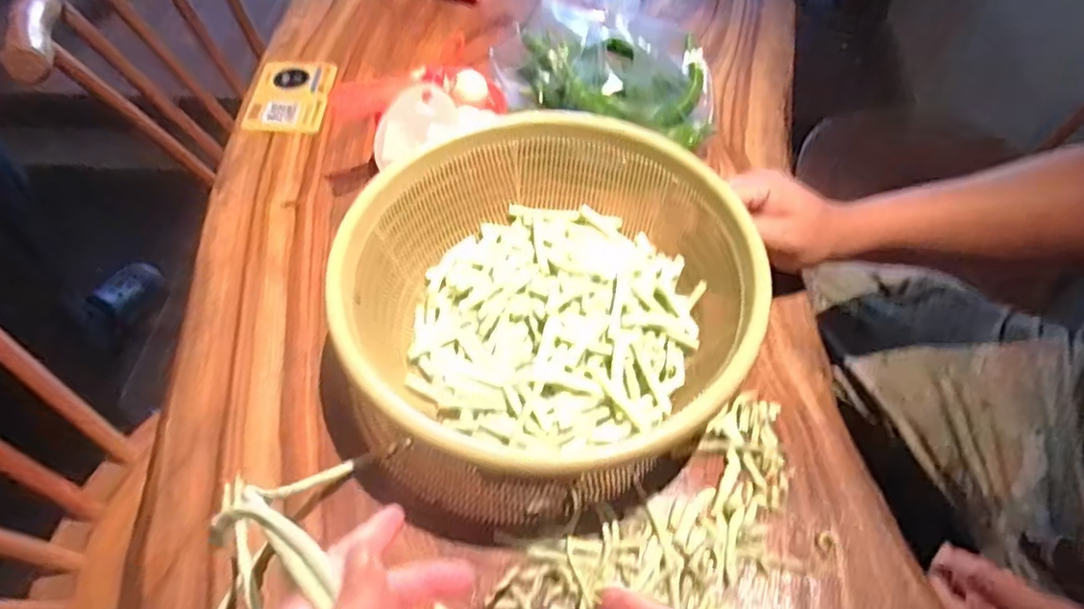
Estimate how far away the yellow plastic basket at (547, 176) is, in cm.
52.6
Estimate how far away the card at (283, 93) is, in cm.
76.4
